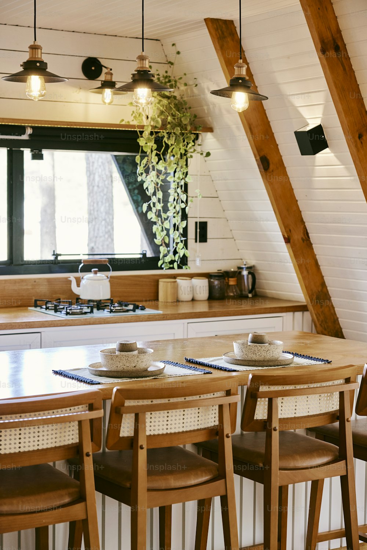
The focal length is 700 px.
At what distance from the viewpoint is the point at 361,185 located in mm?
3846

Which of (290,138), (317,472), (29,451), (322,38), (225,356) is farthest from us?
(290,138)

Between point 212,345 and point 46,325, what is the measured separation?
47.6 inches

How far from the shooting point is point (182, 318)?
4516mm

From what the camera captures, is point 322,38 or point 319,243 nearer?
point 322,38

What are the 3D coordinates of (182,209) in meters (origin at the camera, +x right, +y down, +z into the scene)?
(-0.01, -0.49, 5.22)

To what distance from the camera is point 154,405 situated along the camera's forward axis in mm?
2139

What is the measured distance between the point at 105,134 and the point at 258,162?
1.12 metres

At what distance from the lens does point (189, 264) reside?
5262 millimetres

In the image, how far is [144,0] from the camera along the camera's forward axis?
3.79m

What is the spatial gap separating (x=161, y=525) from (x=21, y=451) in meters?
0.80

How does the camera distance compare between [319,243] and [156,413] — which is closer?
[156,413]

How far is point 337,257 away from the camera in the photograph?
4.50 meters

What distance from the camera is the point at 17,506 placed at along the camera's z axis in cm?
199

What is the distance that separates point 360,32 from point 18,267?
260cm

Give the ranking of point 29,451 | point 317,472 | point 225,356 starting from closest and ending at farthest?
point 29,451
point 317,472
point 225,356

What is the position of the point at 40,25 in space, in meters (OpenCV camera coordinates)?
(-0.93, -1.61, 4.51)

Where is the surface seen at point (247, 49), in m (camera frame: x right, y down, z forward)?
(0.38, -1.33, 4.12)

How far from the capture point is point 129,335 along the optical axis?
4344 millimetres

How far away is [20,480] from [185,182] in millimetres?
3340

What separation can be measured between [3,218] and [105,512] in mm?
2591

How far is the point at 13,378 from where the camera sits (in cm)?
252
